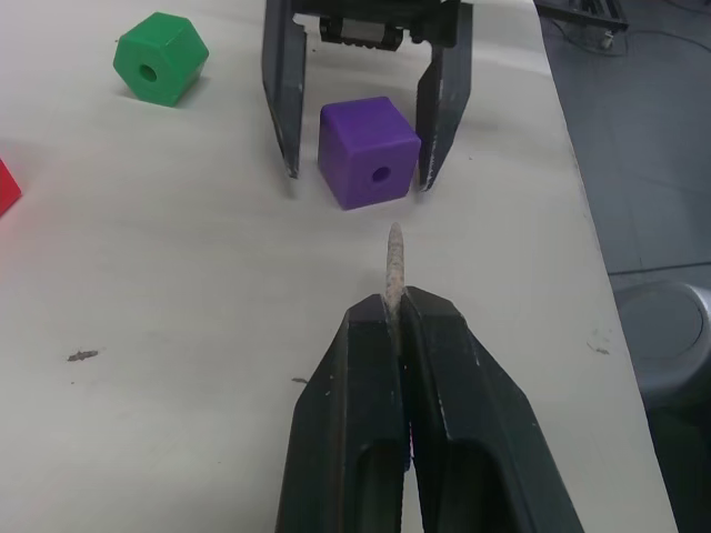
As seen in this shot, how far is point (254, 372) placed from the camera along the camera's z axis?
0.125 meters

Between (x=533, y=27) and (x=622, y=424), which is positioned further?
(x=533, y=27)

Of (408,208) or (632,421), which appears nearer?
(632,421)

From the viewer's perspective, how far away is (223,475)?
0.355 ft

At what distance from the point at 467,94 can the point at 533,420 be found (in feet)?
0.461

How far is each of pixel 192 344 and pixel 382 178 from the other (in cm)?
9.1

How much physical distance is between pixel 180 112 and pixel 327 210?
93 mm

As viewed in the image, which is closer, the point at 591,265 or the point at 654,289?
the point at 591,265

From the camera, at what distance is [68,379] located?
120 mm

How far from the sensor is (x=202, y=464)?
0.358 feet

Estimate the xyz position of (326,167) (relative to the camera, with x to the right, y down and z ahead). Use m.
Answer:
(-0.012, -0.039, 0.175)

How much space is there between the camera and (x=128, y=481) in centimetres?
10.5

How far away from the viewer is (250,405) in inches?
4.70

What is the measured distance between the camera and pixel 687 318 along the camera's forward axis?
0.296m

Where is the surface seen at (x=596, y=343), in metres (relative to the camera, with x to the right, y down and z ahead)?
(0.082, 0.027, 0.148)

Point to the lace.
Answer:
(392,261)

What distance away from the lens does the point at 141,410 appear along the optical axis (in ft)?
0.382

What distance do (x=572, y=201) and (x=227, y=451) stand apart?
6.70 inches
